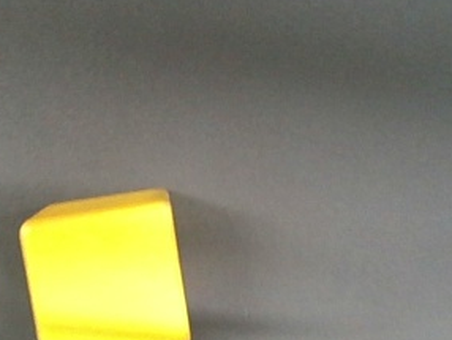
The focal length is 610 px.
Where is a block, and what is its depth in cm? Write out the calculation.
Position in the image: (106, 282)
Edge pixels: (29, 292), (180, 267)
Apparent size = √((180 − 29)² + (292 − 267)²) = 153 px
Physical size ≈ 5.0 cm
Distance = focal length × physical size / apparent size = 610 × 5.0 / 153 = 19.9 cm
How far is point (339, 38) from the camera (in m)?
0.244
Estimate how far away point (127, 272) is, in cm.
20.0
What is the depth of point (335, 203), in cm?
24.9
